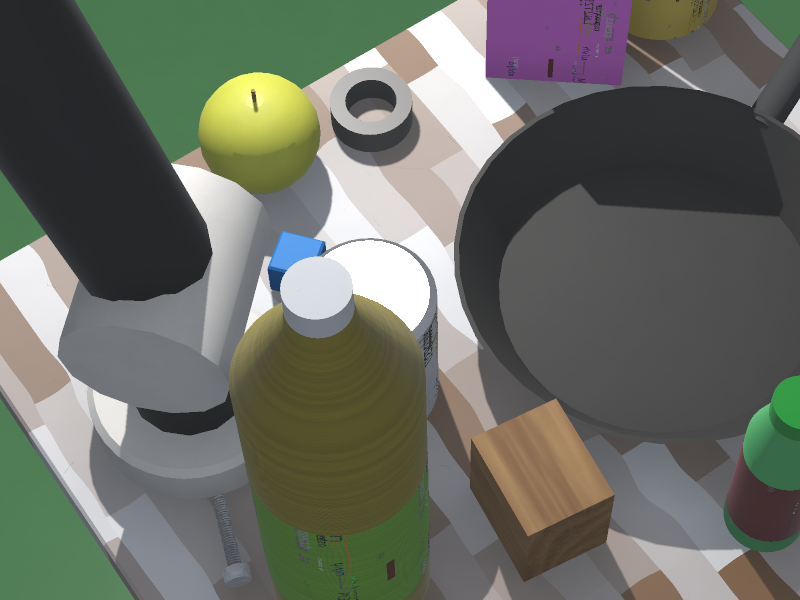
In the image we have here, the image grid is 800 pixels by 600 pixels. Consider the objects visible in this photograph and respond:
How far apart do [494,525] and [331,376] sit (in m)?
0.281

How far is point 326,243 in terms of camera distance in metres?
1.168

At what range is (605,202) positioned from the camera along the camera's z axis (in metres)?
1.173

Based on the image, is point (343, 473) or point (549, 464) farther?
point (549, 464)

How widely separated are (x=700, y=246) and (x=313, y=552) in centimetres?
35.4

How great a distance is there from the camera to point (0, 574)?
6.563ft

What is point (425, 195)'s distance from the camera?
3.882ft

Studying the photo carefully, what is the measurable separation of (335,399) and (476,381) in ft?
1.008

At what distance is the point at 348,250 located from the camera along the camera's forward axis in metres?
1.036

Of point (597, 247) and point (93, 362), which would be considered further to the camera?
point (597, 247)

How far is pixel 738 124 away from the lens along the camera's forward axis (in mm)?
1161

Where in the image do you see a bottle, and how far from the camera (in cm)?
[335,441], 83.1 cm

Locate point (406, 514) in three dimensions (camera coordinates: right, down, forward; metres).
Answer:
(0.003, 0.103, 0.921)

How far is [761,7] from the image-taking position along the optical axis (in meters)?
2.347

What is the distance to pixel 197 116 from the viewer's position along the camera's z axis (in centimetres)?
228.5

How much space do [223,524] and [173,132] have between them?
4.143ft

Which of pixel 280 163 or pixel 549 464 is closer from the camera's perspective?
pixel 549 464

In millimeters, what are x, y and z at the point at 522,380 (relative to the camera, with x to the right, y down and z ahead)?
(68, 45, 1076)
